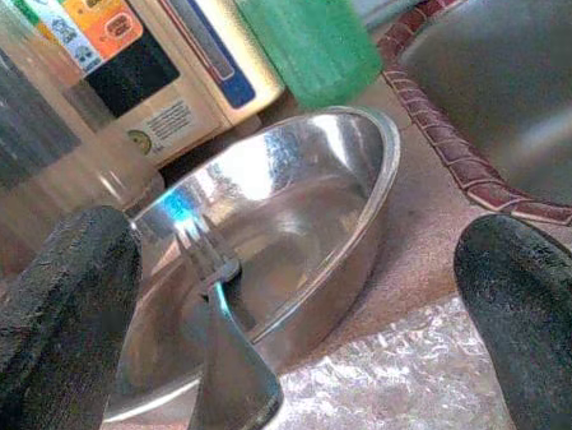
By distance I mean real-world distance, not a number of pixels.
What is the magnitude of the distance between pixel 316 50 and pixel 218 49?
0.059 m

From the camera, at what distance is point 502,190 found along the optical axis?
169mm

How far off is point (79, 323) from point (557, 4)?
415 mm

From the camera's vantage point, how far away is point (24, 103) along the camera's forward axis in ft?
0.928

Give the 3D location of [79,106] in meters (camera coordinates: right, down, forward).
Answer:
(-0.124, -0.065, 0.303)

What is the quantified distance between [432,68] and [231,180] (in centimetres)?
19.1

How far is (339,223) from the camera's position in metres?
0.199

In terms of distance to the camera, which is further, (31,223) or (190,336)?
(31,223)

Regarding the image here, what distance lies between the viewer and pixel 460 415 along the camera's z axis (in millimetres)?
97

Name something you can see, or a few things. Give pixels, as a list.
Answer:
- fork [221, 350]

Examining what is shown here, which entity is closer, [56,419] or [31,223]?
[56,419]

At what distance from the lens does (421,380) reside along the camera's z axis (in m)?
0.107

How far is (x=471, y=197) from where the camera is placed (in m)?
0.171

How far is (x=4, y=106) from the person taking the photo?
0.910 feet

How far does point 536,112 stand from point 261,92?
0.739 ft

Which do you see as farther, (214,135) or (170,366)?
(214,135)

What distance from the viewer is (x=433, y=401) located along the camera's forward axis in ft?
0.334

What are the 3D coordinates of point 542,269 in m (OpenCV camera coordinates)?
(0.038, 0.008, 0.078)
